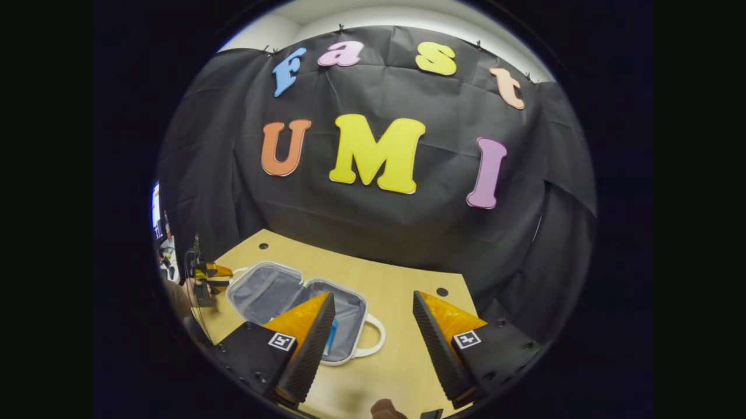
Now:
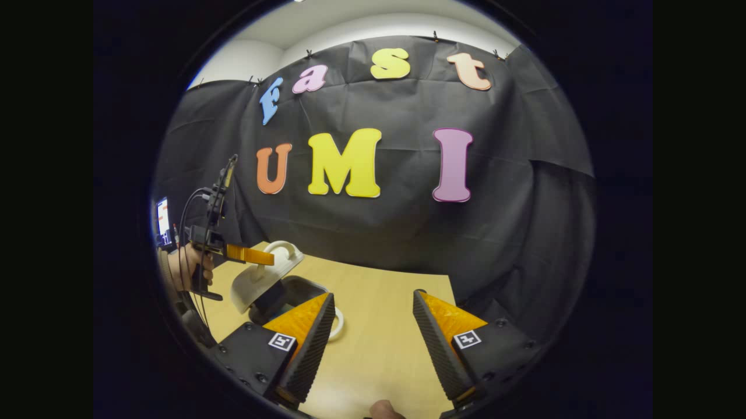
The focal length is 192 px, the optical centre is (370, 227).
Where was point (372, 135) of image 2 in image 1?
[415, 127]
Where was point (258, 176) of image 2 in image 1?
[263, 153]
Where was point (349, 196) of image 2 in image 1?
[380, 189]
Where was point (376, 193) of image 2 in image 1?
[412, 190]
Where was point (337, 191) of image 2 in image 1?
[366, 181]
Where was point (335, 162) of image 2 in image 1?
[368, 149]
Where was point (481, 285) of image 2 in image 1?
[488, 286]
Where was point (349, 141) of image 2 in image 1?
[388, 129]
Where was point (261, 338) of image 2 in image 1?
on the gripper
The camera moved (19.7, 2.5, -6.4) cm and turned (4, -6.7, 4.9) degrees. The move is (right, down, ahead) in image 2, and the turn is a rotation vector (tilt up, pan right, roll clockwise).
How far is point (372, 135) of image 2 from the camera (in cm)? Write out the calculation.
In image 1: (415, 127)
Lens distortion: too large to triangulate
Depth ~ 70.9 cm
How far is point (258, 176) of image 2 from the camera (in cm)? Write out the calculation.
In image 1: (263, 153)
Lens distortion: too large to triangulate
Depth ~ 98.2 cm
